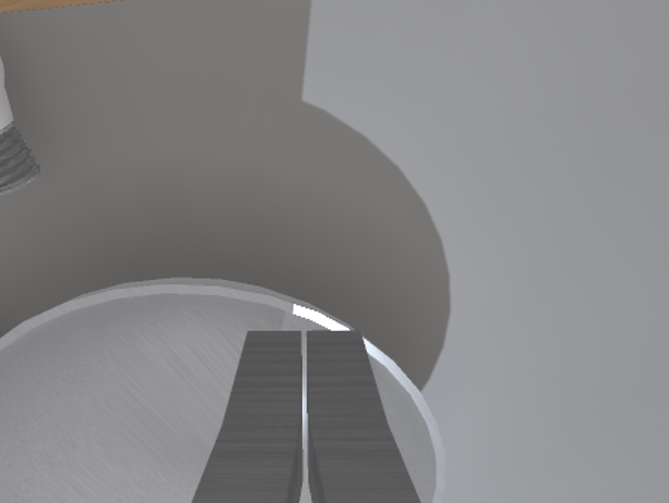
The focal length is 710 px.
**Question:** Next: the surface at (160, 63) or the surface at (457, 499), which is closer to the camera? Reply in plain English.
**Answer:** Between the surface at (160, 63) and the surface at (457, 499), the one closer to the camera is the surface at (160, 63).

**Question:** Estimate how far from the lens the bowl at (133, 437) is. Reply in plain English.
**Answer:** The range from the camera to the bowl at (133, 437) is 0.276 m.

**Question:** What's the camera's distance to the surface at (291, 63)? Reply in plain English.
**Answer:** From where the picture was taken, the surface at (291, 63) is about 0.211 m away.

**Question:** So how far is the surface at (457, 499) from the bowl at (133, 437)? Reply in plain English.
**Answer:** The surface at (457, 499) and the bowl at (133, 437) are 0.141 m apart.

**Question:** What is the distance between the camera and the surface at (214, 222)? Reply in plain English.
**Answer:** The camera is separated from the surface at (214, 222) by 0.235 m.

